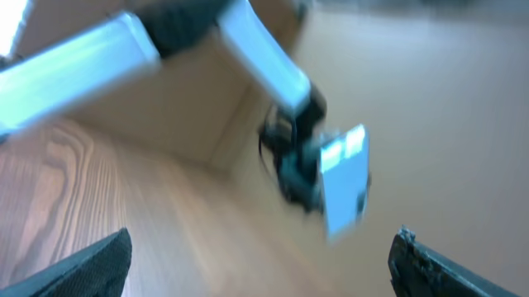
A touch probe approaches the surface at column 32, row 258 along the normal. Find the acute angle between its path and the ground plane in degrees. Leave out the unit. 90
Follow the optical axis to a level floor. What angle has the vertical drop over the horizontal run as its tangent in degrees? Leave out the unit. 7
